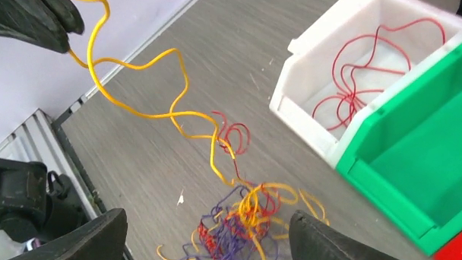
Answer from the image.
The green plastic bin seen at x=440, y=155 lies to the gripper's right.
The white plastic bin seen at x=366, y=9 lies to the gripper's right.
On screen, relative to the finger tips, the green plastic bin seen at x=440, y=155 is higher.
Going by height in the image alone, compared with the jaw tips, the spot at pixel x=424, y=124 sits higher.
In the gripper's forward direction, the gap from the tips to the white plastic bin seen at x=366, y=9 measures 306 mm.
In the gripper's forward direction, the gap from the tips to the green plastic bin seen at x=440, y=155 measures 155 mm.
